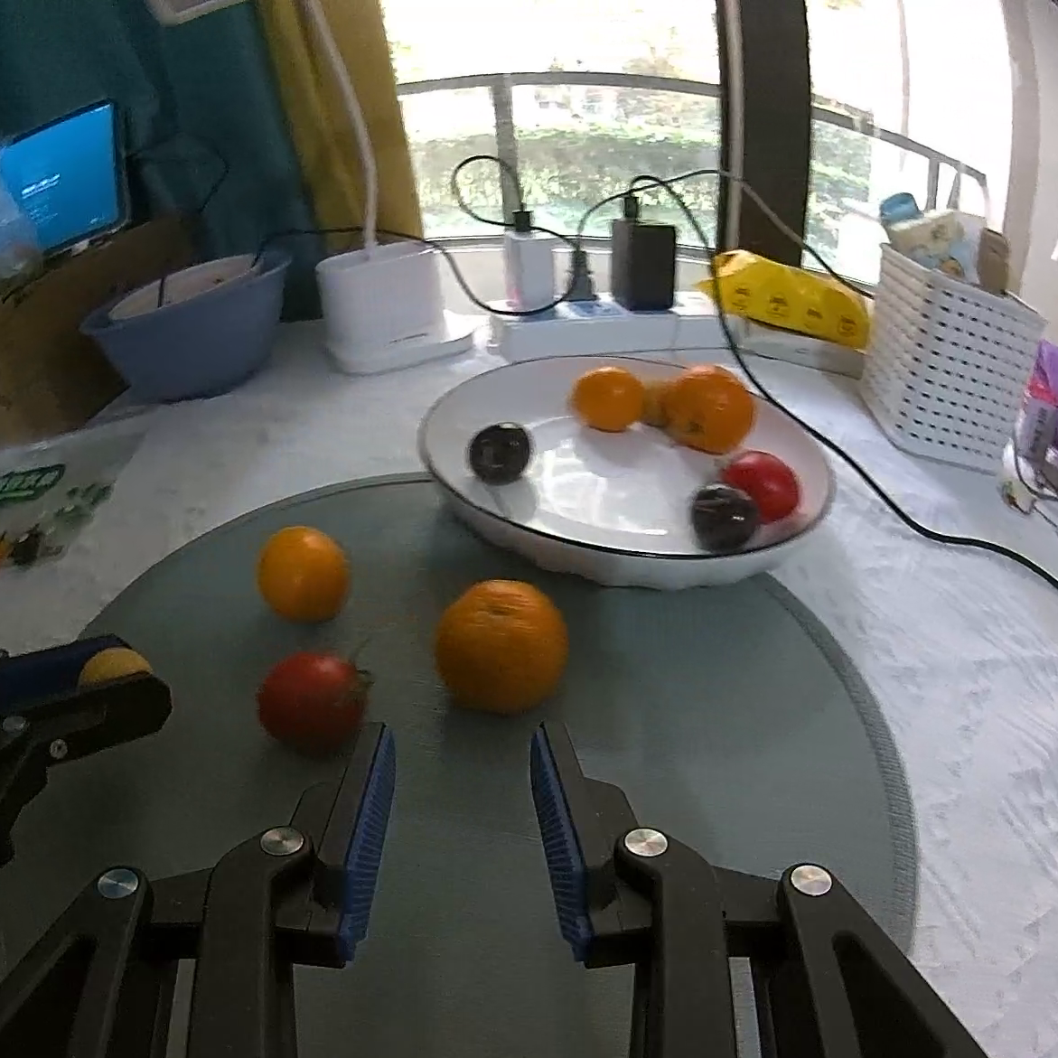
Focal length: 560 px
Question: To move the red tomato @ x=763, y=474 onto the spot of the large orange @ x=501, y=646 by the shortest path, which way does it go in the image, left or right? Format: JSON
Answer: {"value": "left"}

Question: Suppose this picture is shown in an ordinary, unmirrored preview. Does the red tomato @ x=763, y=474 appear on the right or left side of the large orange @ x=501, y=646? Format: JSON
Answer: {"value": "right"}

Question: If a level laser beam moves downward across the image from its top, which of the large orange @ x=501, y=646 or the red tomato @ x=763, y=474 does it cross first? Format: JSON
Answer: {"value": "the red tomato"}

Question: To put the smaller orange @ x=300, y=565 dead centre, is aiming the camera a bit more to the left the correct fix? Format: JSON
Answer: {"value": "yes"}

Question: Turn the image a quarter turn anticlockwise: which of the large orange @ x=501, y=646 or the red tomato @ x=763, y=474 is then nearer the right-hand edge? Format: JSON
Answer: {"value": "the large orange"}

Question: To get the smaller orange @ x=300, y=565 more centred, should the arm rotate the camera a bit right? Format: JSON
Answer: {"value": "no"}

